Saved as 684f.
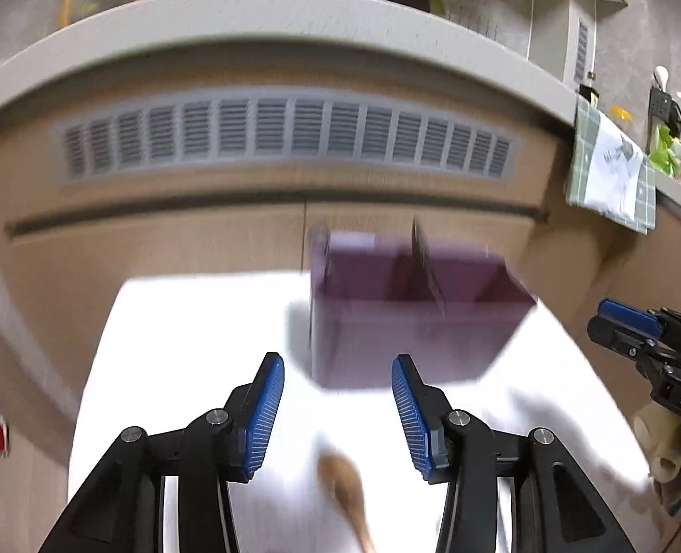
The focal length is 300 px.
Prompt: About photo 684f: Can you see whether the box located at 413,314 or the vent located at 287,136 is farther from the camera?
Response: vent

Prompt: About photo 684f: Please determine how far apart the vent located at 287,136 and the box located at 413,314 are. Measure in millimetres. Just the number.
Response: 213

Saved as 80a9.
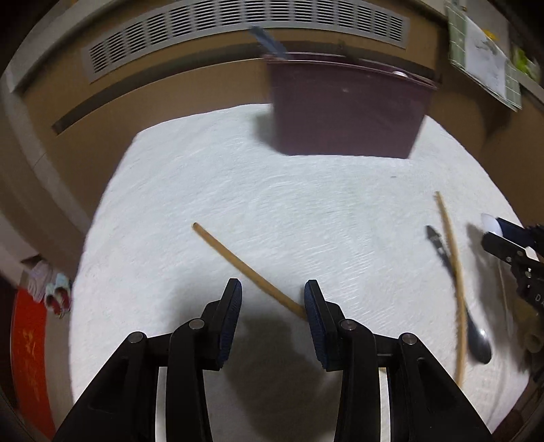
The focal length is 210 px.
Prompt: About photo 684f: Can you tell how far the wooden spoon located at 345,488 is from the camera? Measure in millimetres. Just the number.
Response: 174

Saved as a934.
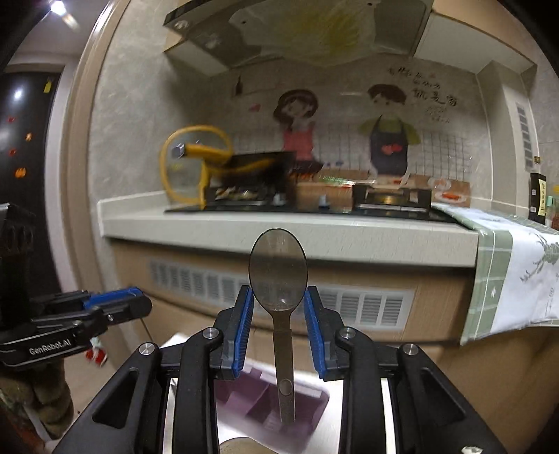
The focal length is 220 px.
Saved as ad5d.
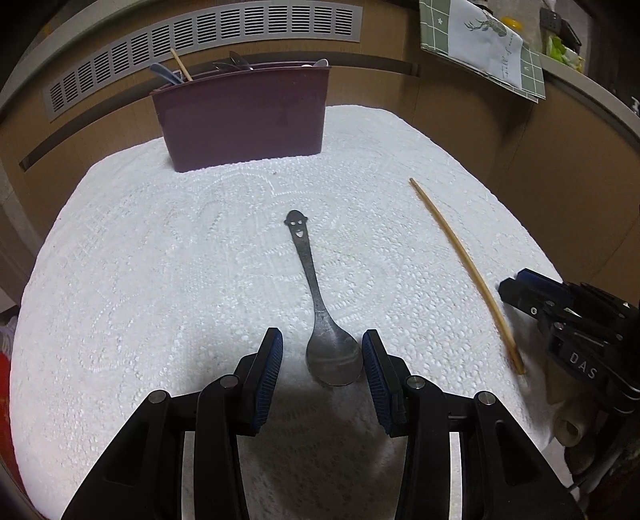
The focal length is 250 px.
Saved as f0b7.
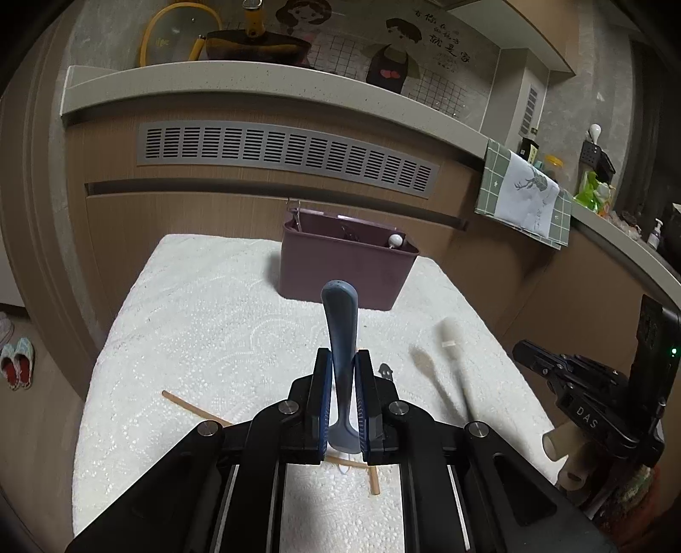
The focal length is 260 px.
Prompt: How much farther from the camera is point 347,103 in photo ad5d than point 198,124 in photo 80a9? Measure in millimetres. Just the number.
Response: 113

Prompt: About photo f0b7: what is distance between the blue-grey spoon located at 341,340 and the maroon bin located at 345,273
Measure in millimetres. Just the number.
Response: 255

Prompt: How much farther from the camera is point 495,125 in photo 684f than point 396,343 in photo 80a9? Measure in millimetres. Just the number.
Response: 248

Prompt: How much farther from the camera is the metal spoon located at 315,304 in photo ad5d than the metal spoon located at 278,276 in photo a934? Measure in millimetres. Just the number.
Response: 26

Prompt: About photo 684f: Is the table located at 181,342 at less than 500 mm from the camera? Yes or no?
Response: Yes.

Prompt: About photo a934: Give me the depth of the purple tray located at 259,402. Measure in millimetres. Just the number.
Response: 248

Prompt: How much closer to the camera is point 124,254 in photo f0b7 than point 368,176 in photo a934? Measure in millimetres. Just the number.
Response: 370

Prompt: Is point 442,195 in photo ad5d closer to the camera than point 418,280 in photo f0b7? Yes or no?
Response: Yes.

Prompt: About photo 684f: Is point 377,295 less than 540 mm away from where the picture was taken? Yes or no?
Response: Yes.

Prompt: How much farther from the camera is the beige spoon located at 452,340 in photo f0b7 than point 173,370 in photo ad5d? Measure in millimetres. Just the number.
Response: 267

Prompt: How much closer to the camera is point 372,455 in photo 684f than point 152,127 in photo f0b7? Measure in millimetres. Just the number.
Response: 98

